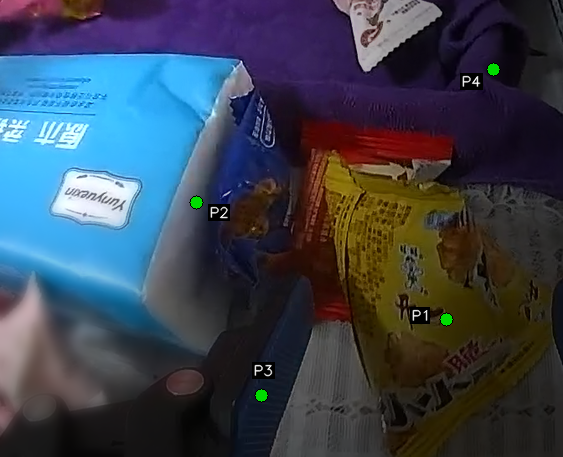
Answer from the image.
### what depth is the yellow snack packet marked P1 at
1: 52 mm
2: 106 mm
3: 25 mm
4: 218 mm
2: 106 mm

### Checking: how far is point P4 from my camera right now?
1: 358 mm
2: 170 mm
2: 170 mm

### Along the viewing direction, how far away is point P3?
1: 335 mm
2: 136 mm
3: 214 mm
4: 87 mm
4: 87 mm

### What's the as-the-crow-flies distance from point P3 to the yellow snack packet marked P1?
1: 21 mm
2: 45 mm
2: 45 mm

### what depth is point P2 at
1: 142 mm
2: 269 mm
1: 142 mm

